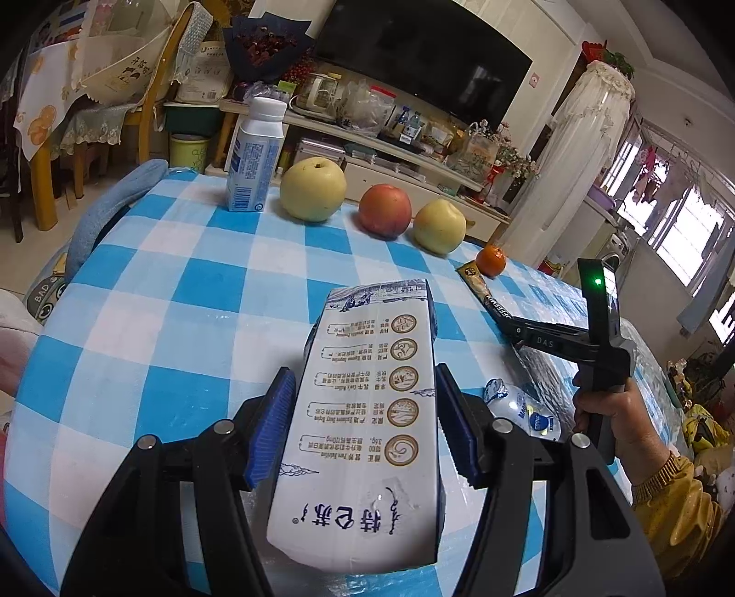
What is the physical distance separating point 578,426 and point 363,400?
0.900ft

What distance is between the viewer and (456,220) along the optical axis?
0.380m

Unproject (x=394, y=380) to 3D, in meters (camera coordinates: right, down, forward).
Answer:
(0.011, 0.028, 0.096)

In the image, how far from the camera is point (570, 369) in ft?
1.083

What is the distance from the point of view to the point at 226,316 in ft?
0.621

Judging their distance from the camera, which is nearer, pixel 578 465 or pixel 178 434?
pixel 578 465

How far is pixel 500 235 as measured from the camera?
69.14 inches

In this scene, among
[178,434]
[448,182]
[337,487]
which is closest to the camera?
[337,487]

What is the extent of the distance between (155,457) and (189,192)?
33.9 cm

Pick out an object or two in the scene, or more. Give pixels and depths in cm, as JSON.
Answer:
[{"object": "sachet", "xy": [482, 289], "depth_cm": 36.5}, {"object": "white milk carton", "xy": [367, 427], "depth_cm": 8.5}, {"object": "red apple", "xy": [384, 210], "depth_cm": 34.8}, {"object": "checked tablecloth", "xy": [183, 294], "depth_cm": 18.5}, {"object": "white-capped milk bottle", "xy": [252, 161], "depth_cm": 25.9}, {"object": "yellow pear", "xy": [313, 188], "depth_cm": 30.1}]

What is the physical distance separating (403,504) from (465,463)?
21mm

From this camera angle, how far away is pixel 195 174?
33.0 cm

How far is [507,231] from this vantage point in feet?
5.637

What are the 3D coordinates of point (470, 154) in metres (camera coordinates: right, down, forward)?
(0.605, -0.816, 1.353)

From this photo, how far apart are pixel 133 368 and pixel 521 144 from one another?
7.444 ft

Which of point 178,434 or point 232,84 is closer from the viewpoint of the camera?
point 178,434

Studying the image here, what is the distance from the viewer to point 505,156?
5.006 ft

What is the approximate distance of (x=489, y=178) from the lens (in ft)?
4.803
